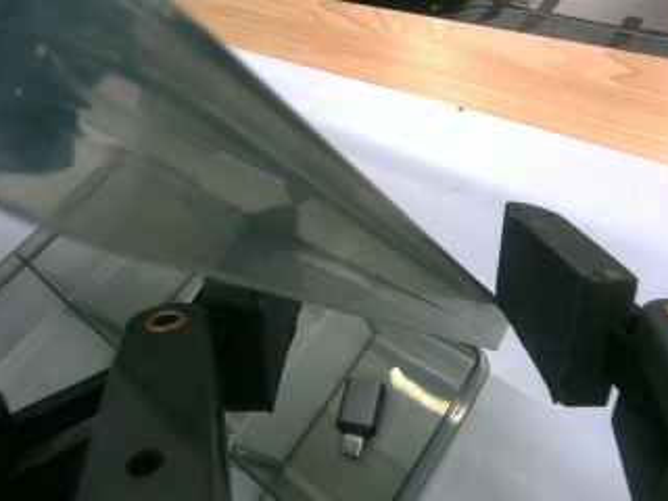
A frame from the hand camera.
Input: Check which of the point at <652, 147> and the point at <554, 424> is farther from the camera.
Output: the point at <652, 147>
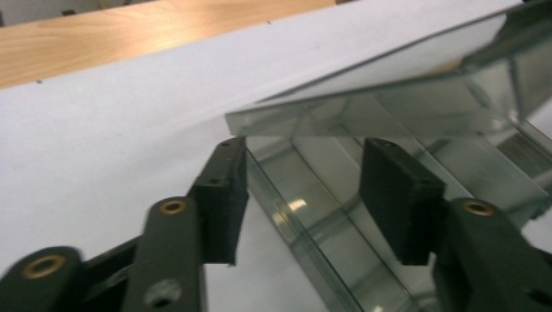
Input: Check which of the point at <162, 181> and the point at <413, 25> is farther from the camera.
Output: the point at <413, 25>
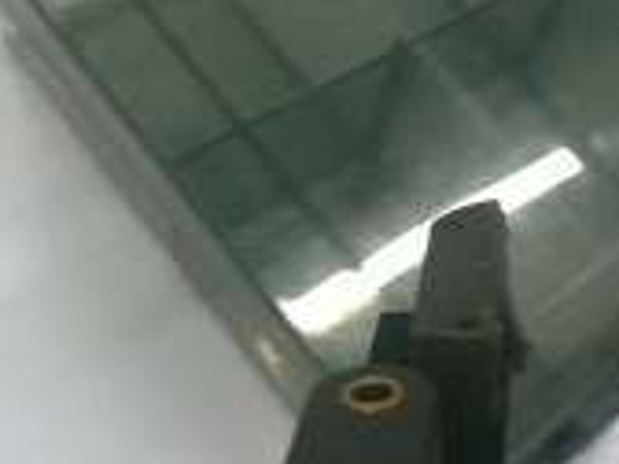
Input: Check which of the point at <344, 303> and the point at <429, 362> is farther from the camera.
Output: the point at <344, 303>
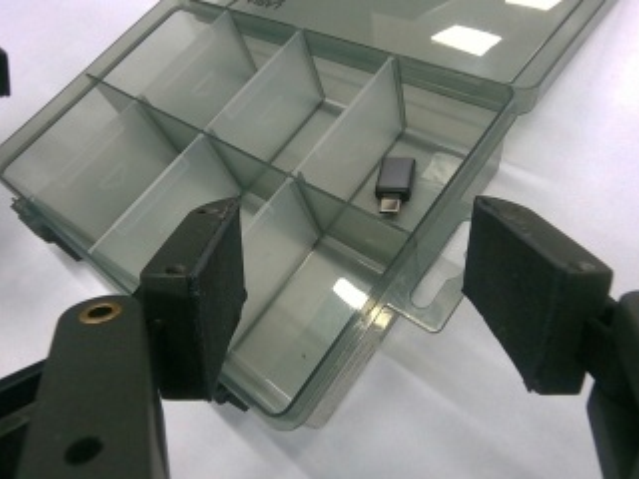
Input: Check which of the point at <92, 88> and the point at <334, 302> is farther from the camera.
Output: the point at <92, 88>
